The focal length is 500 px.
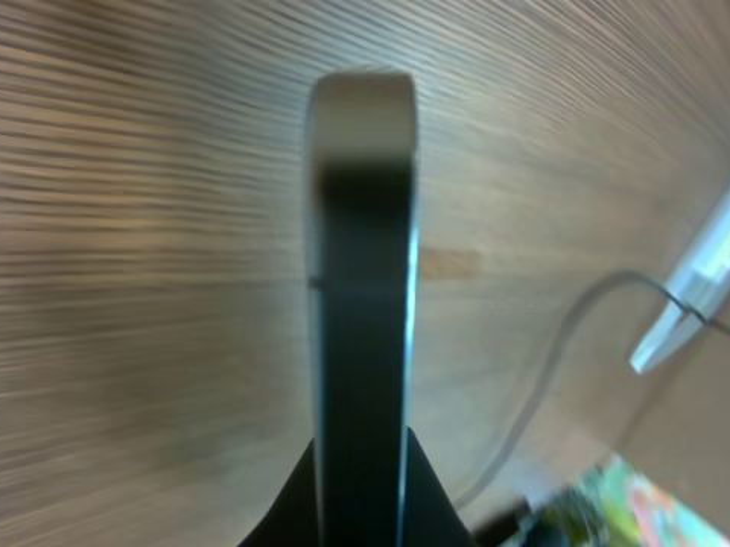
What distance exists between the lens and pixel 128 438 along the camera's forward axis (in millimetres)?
154

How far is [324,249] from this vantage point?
4.6 centimetres

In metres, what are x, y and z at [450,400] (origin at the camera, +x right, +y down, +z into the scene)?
(0.051, 0.075, 0.292)

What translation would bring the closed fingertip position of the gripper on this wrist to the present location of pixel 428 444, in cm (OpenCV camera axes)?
(4.0, 7.3, 21.2)

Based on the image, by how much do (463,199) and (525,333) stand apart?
0.14 metres

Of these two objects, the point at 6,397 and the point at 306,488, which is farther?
the point at 6,397

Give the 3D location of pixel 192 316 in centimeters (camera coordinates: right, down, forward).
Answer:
(-5.0, 1.3, 14.4)

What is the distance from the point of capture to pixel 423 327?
22.7 cm

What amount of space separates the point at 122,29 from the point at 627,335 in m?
0.49

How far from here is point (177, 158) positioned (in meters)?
0.12

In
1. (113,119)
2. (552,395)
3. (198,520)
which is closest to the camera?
(113,119)

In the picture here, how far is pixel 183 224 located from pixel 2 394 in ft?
0.20

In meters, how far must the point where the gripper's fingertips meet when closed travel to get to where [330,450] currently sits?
0.04

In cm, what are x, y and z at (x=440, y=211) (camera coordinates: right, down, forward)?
(2.9, -2.4, 19.0)

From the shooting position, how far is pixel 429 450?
12.37 inches

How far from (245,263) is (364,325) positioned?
10.3cm

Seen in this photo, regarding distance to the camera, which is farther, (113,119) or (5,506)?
(5,506)

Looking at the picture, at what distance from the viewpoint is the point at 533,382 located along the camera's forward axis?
1.213 feet

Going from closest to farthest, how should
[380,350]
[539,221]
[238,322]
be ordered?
[380,350], [238,322], [539,221]

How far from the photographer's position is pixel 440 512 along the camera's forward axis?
6.1 cm

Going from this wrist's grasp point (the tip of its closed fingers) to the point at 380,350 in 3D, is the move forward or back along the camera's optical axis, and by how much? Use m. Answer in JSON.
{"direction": "back", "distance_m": 0.044}

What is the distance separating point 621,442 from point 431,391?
29.83 inches

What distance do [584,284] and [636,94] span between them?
0.429 ft

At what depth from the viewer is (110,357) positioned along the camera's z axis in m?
0.14

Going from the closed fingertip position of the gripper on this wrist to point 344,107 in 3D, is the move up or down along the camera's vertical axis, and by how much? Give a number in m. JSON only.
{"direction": "up", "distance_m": 0.049}

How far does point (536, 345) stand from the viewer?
0.33 metres

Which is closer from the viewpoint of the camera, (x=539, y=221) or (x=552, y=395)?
(x=539, y=221)
